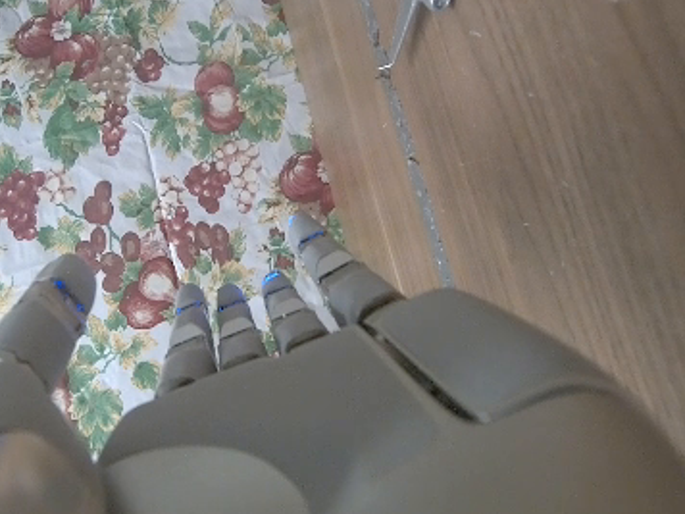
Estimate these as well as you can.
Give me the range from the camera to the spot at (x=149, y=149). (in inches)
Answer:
20.7 inches.
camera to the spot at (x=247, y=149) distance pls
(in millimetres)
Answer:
Its depth is about 555 millimetres.
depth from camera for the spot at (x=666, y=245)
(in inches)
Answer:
Estimated at 6.3 inches.
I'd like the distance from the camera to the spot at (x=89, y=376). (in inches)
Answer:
It's roughly 18.5 inches from the lens.
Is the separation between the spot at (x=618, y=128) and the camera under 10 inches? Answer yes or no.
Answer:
Yes
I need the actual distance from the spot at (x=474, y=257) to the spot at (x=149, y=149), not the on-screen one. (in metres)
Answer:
It comes to 0.433 metres.
